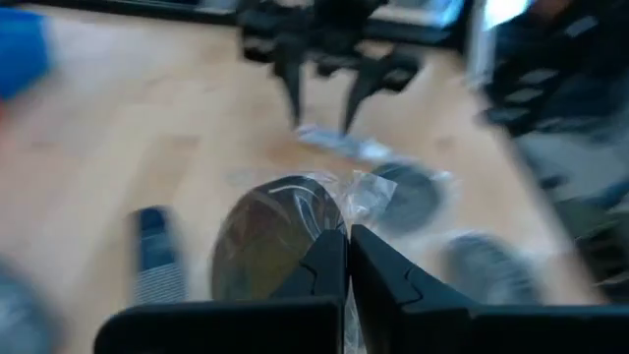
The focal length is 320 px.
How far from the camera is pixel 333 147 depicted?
1.146 feet

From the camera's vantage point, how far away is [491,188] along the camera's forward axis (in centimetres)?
33.8

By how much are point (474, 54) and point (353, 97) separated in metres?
0.316

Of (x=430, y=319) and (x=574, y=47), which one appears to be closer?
(x=430, y=319)

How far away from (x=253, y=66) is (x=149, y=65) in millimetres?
136

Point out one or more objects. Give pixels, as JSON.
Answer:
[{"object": "bunched clear wrap", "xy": [332, 218]}]

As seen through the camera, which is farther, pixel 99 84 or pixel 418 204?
pixel 99 84

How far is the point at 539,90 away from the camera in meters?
0.603

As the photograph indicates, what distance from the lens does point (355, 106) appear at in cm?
29.8

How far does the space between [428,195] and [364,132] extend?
0.112 meters

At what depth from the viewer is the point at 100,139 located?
1.056 feet

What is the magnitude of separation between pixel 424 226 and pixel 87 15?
0.581 metres

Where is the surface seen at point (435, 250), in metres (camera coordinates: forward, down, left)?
(0.272, 0.059, -0.102)

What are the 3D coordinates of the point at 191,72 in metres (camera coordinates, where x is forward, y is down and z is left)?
(0.421, -0.144, 0.167)

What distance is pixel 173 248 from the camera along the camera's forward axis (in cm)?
23.3

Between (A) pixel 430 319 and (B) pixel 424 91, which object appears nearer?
(A) pixel 430 319

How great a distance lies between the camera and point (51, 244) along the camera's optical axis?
242 mm

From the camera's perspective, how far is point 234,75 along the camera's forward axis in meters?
0.427
